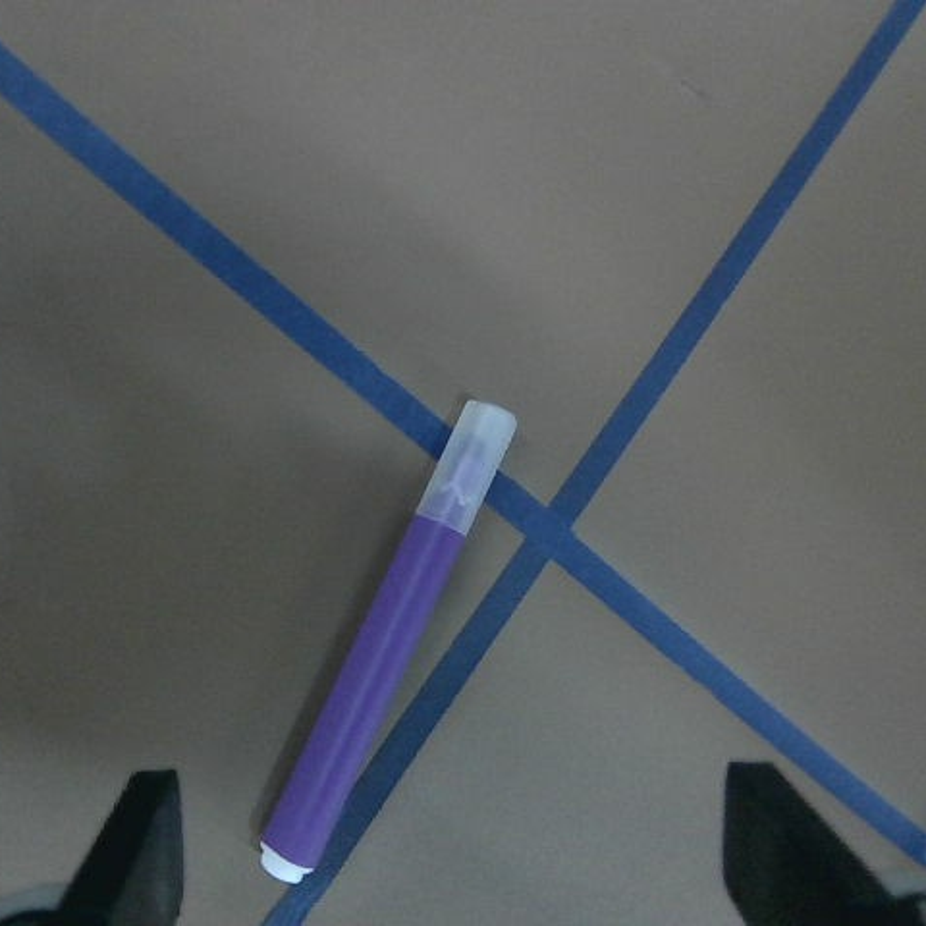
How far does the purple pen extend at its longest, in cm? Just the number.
13.6
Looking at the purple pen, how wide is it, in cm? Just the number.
1.4
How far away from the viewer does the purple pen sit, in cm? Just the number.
22.8
